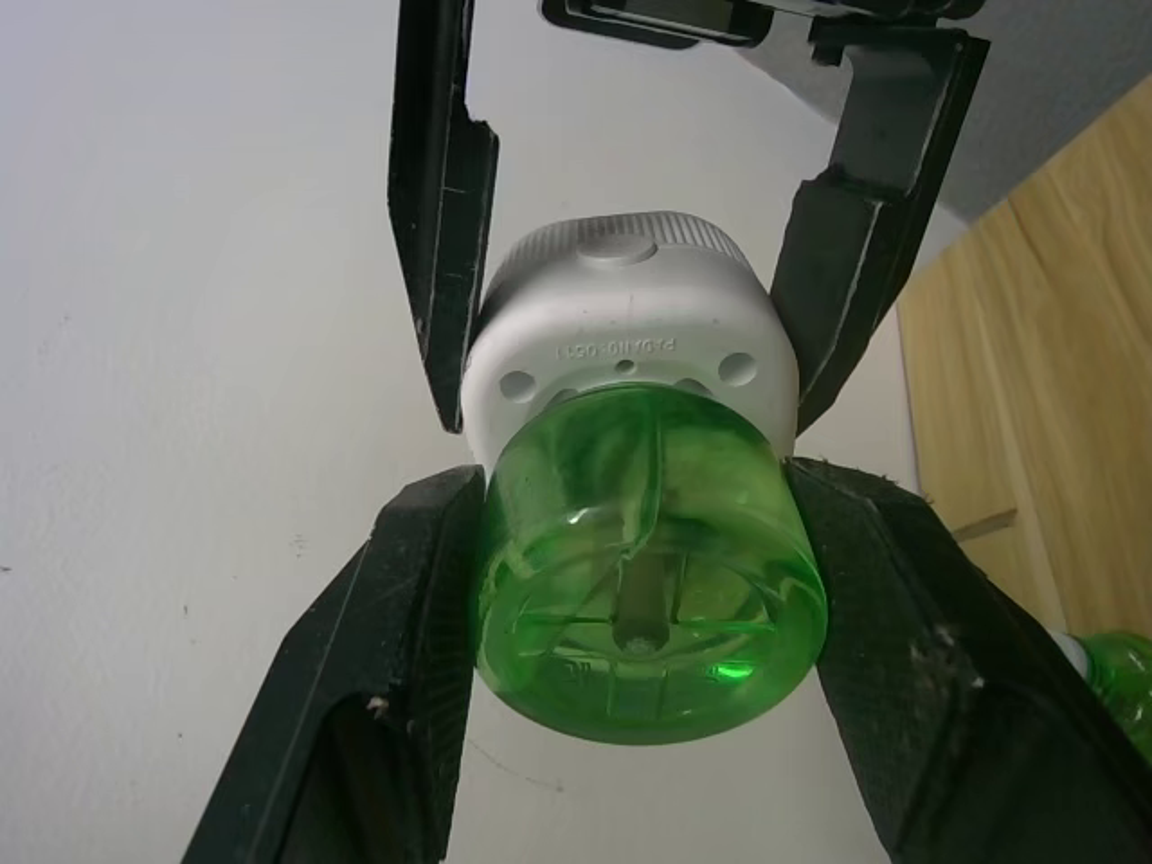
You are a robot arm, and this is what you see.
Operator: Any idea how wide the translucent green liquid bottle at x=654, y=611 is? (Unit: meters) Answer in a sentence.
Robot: To fit around the translucent green liquid bottle at x=654, y=611, the fingers should spread 0.036 m.
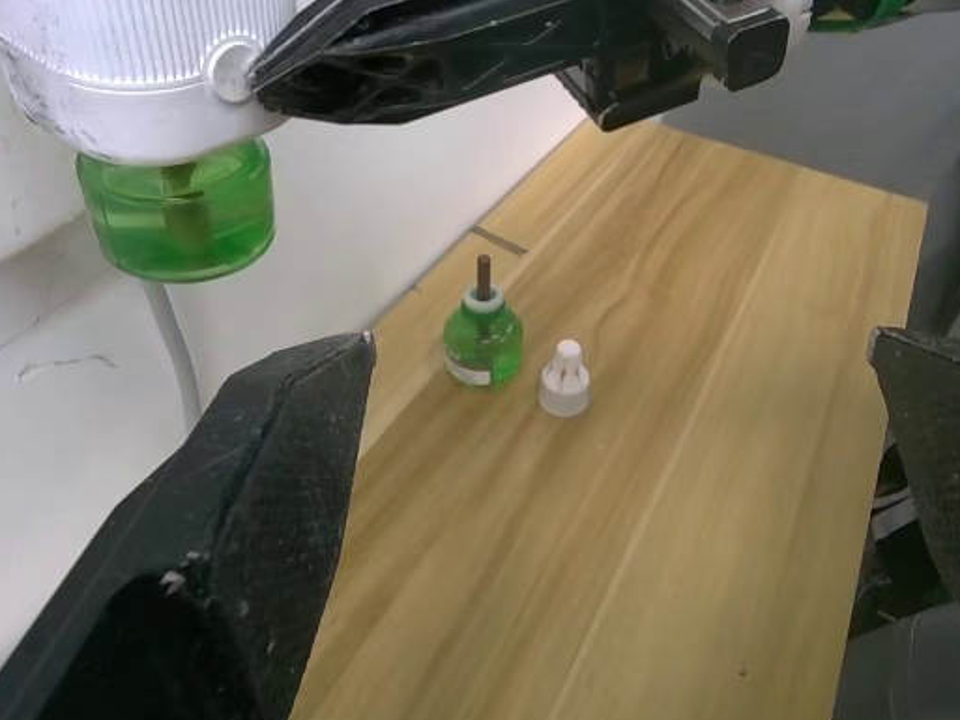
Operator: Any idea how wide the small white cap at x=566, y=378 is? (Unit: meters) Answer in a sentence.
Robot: To fit around the small white cap at x=566, y=378, the fingers should spread 0.025 m.
